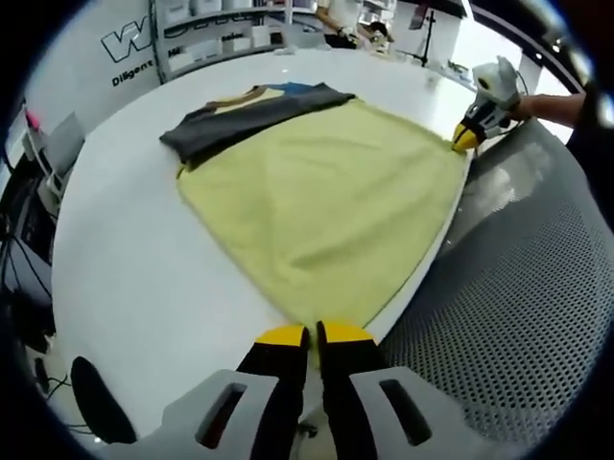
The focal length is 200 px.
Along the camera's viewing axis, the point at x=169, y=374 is 9.2 cm out.
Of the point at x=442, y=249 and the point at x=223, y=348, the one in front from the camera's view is the point at x=223, y=348.
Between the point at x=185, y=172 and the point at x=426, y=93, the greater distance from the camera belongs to the point at x=426, y=93.
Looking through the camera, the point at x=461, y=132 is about 24.4 cm away.
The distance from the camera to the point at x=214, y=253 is 15.0 cm.
